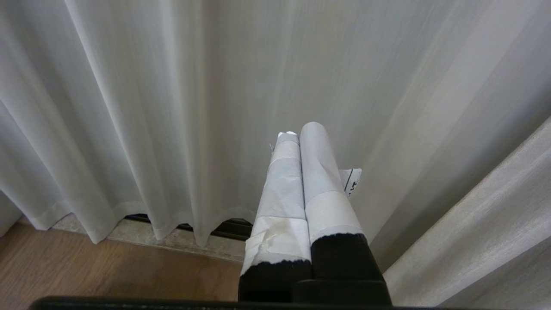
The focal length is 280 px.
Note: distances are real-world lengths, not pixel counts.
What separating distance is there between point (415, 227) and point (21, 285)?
1.122 m

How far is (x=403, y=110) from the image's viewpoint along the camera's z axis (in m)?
0.538

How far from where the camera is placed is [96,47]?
0.472 metres

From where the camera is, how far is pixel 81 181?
0.765 m

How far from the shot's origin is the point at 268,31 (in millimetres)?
504

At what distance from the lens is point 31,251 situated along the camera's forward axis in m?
0.881

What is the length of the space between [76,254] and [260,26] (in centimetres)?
91.6

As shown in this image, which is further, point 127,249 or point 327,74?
point 127,249

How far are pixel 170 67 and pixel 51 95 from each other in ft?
1.065

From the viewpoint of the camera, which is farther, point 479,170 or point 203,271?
point 203,271

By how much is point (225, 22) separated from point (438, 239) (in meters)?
0.577

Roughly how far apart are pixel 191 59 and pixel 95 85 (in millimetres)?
278

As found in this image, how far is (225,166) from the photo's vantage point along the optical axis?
78.3 cm

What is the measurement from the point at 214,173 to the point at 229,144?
99 millimetres

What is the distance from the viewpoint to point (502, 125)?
1.572 ft

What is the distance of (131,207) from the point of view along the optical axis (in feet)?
3.252

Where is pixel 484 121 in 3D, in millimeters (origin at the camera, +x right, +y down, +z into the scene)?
(357, -65, 477)

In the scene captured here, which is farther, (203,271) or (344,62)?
(203,271)

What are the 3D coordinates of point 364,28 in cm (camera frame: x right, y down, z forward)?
(15.0, -22.2, 47.3)

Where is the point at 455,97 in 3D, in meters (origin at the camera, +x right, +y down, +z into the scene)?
(0.292, -0.100, 0.454)

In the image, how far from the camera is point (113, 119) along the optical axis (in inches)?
22.31
